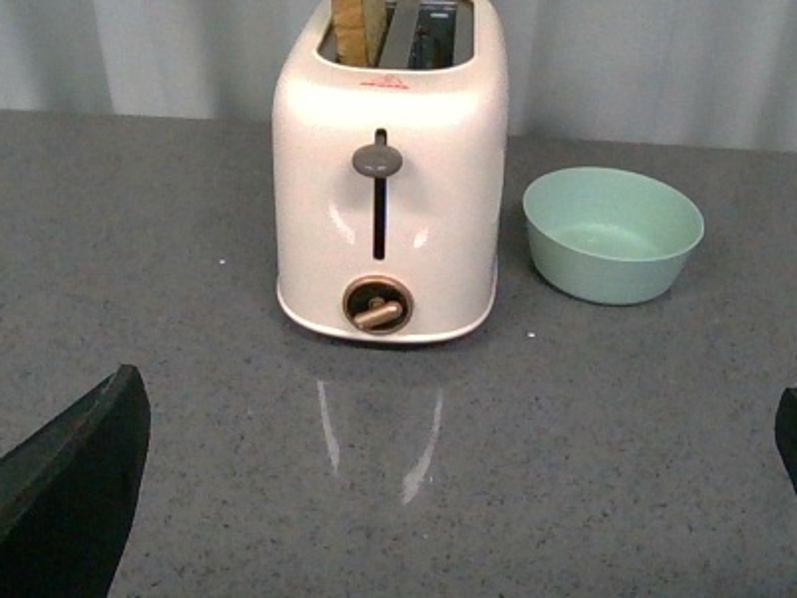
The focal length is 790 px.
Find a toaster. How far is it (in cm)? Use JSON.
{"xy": [389, 151], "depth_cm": 37.5}
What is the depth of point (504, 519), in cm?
37.0
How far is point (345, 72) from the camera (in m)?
0.405
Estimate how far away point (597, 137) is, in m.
0.736
